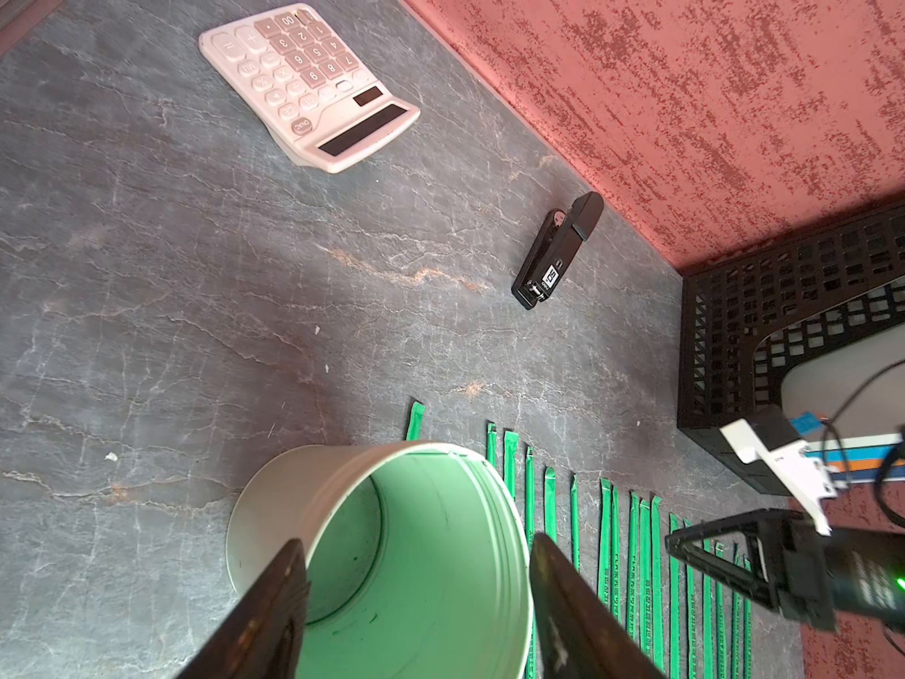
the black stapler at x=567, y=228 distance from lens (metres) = 0.425
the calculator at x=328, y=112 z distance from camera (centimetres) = 31.4
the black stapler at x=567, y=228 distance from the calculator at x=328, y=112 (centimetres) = 27.0
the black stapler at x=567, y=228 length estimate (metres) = 0.150
